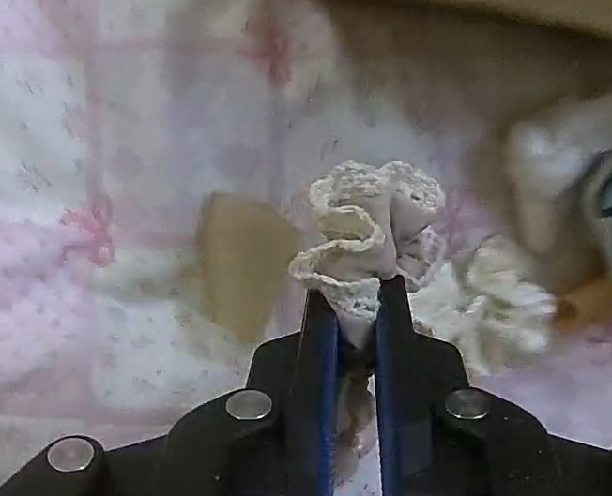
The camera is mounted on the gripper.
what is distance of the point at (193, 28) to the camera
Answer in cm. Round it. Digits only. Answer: 20
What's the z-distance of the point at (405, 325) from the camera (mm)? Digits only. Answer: 102
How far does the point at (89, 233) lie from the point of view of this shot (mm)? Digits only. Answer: 198
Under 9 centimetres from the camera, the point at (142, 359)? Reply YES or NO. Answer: NO
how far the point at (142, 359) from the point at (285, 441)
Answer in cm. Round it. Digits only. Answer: 12
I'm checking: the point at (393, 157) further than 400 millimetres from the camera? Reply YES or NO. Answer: NO
